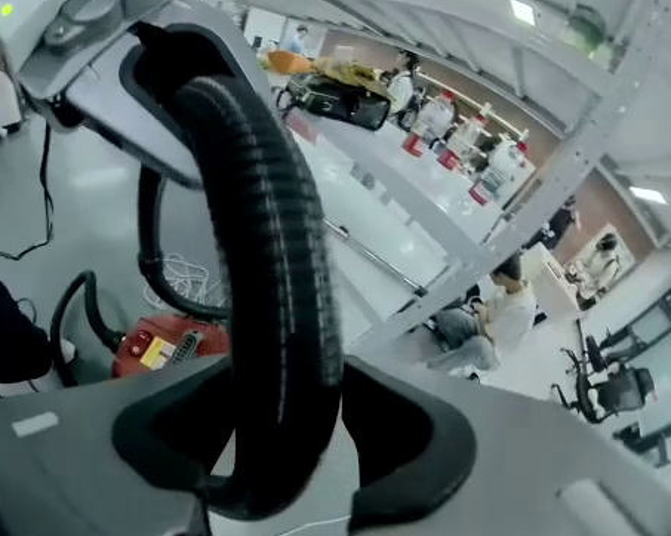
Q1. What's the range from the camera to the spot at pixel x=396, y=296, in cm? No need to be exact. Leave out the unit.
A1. 80

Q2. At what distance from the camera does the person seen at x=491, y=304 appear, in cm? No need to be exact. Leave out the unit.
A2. 119

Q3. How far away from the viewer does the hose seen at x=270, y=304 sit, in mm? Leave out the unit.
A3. 68

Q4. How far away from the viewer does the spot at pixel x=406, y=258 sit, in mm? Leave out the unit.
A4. 964

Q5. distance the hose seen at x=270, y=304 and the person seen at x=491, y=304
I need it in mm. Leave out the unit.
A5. 1460

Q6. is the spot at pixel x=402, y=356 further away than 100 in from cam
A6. no

